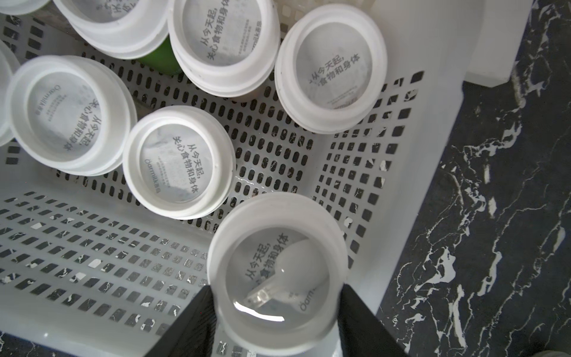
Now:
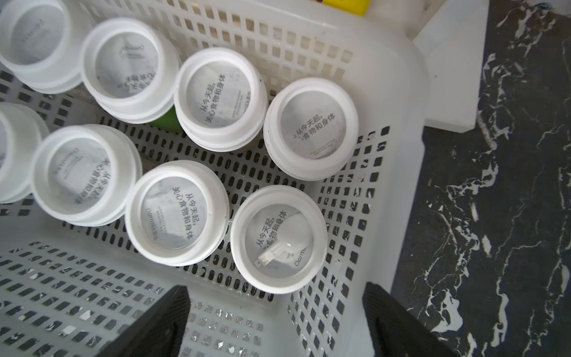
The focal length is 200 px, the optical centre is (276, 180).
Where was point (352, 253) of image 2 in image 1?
[365, 210]
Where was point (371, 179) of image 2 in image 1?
[394, 134]
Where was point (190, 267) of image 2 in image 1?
[194, 220]
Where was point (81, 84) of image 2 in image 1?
[50, 2]
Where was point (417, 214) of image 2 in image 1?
hidden
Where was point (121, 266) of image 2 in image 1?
[125, 218]
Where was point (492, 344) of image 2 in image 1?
[479, 293]
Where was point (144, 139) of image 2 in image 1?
[135, 82]
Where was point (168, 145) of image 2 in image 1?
[162, 90]
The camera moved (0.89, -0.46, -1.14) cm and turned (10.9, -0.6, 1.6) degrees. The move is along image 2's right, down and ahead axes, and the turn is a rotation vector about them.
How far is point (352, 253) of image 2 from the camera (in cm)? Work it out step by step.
Match in image 1: (365, 210)
Lens distortion: small
With the camera's turn undone = (365, 210) rotated by (-10.9, 0.6, -1.6) degrees = (373, 248)
Disparity in x = 373 - 352 = 21 px
Pixels from centre = 373 - 276 = 97 px
Depth = (focal length * move right - pixels from centre * move ahead) / disparity = (200 * 0.89 - 97 * (-1.14)) / 21 = (178 - (-110.58)) / 21 = 288.58 / 21 = 13.7 cm
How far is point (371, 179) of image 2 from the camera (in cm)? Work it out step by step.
Match in image 1: (394, 134)
Lens distortion: small
With the camera's turn undone = (394, 134) rotated by (-10.9, 0.6, -1.6) degrees = (393, 169)
Disparity in x = 393 - 371 = 22 px
Pixels from centre = 393 - 276 = 117 px
Depth = (focal length * move right - pixels from centre * move ahead) / disparity = (200 * 0.89 - 117 * (-1.14)) / 22 = (178 - (-133.38)) / 22 = 311.38 / 22 = 14.2 cm
